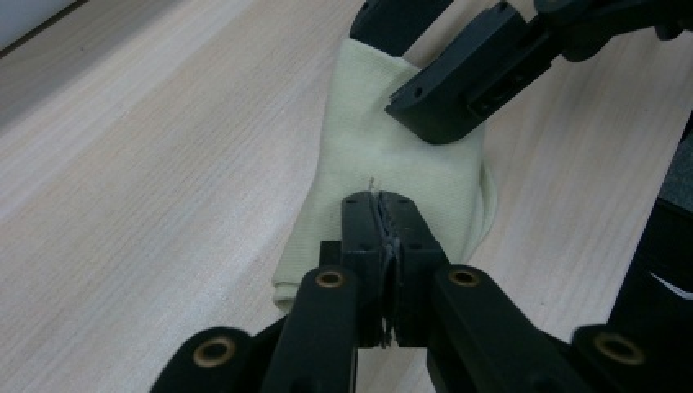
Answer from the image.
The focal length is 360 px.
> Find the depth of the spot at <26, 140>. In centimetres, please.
That's 13.4 centimetres.
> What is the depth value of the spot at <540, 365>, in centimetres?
The camera is 4.5 centimetres from the spot at <540, 365>.
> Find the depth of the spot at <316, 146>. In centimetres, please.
Looks like 13.9 centimetres.
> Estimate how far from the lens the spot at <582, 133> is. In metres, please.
Maybe 0.148 metres.
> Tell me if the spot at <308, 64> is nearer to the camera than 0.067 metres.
no
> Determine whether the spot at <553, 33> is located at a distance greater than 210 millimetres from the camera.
no
